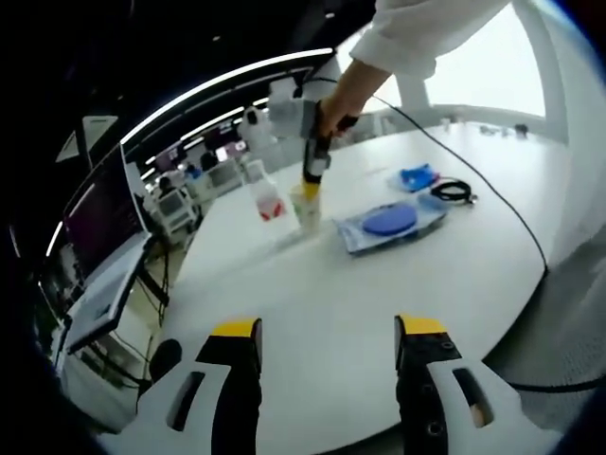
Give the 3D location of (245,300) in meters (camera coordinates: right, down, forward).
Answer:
(-0.130, 0.113, 0.308)

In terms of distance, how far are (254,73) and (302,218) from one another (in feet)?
17.180

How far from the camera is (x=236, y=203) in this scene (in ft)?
2.709

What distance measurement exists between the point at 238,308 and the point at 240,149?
337.6 cm

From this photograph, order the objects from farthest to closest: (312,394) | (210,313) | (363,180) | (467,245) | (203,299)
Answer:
(363,180)
(203,299)
(210,313)
(467,245)
(312,394)

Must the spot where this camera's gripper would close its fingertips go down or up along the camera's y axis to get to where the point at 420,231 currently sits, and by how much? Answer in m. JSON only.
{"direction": "up", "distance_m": 0.053}

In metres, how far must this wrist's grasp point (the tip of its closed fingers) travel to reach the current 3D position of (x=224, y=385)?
0.080

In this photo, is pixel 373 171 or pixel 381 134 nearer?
pixel 373 171

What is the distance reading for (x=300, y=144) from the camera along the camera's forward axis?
140.0cm

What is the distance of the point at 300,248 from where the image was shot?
0.389m

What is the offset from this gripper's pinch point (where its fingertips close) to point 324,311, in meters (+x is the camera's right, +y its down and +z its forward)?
(0.004, 0.052, 0.126)

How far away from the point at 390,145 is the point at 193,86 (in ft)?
13.425

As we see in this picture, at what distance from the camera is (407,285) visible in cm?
24.4

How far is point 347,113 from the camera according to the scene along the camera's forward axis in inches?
10.84

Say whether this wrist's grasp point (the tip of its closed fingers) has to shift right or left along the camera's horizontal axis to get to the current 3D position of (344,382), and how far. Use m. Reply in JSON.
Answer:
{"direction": "right", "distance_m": 0.024}

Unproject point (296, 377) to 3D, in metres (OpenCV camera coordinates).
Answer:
(-0.029, 0.159, 0.179)

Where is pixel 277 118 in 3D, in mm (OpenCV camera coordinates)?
(-69, -173, 263)

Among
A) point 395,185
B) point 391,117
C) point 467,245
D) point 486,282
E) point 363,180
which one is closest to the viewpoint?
point 486,282

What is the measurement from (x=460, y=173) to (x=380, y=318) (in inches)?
19.80

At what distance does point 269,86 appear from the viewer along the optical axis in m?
4.455

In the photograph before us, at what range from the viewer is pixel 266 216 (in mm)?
378

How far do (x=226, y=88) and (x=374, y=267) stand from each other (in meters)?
5.483

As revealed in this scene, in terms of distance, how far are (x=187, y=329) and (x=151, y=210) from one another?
316.4cm

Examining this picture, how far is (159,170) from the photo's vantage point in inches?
98.23

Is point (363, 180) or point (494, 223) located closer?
point (494, 223)

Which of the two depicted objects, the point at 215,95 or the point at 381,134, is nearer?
the point at 381,134

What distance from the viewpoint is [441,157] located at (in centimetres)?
62.0
